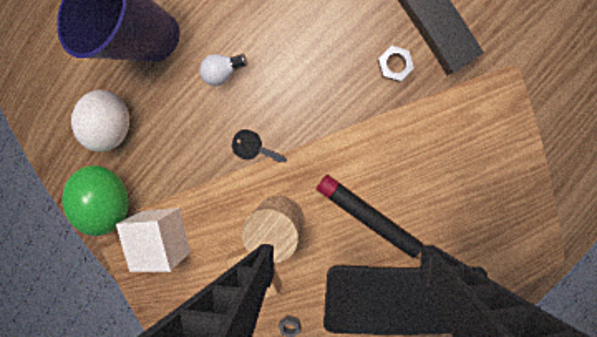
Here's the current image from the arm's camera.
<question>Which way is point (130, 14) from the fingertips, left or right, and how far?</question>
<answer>Relative to the jaws, the side-to-side position of point (130, 14) is 140 millimeters to the left.</answer>
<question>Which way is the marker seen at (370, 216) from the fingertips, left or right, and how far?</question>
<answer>Relative to the jaws, the side-to-side position of the marker seen at (370, 216) is 26 millimeters to the right.</answer>
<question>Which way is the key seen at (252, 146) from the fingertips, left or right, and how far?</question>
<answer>Relative to the jaws, the side-to-side position of the key seen at (252, 146) is 73 millimeters to the left.</answer>
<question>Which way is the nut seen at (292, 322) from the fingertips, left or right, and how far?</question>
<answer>Relative to the jaws, the side-to-side position of the nut seen at (292, 322) is 42 millimeters to the left.</answer>
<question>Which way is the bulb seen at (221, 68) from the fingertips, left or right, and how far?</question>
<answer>Relative to the jaws, the side-to-side position of the bulb seen at (221, 68) is 95 millimeters to the left.</answer>
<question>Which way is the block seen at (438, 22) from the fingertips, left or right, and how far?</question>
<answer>Relative to the jaws, the side-to-side position of the block seen at (438, 22) is 81 millimeters to the right.</answer>
